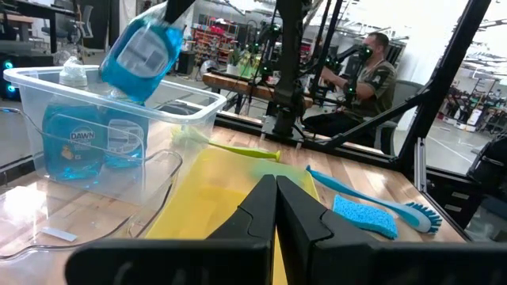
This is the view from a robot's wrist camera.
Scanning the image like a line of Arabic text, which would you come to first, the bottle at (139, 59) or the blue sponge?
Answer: the blue sponge
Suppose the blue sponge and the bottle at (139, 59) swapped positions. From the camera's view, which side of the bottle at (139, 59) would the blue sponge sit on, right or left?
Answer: left
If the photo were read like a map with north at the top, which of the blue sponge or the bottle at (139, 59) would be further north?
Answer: the bottle
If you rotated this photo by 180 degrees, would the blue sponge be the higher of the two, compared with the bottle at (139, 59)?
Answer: yes
